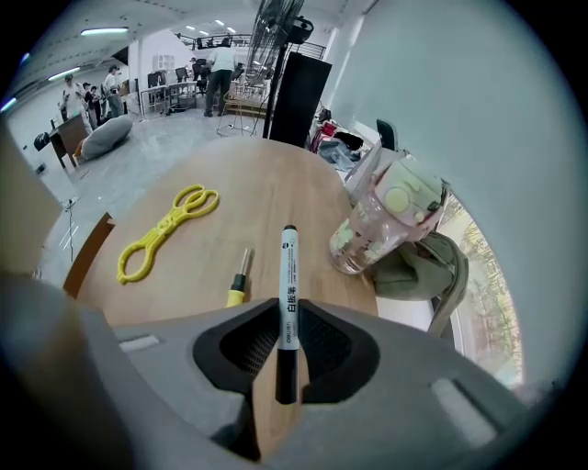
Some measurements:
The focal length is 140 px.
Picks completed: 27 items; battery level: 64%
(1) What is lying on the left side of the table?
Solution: Yellow scissors
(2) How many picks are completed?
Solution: 27 items have been picked.
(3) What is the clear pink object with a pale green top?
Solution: A drink bottle
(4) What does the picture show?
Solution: A gripper holds a marker over a wooden table with yellow scissors, a small yellow-handled tool and a pink bottle, with people in a large workspace behind.
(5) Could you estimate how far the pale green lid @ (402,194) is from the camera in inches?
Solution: 4.4
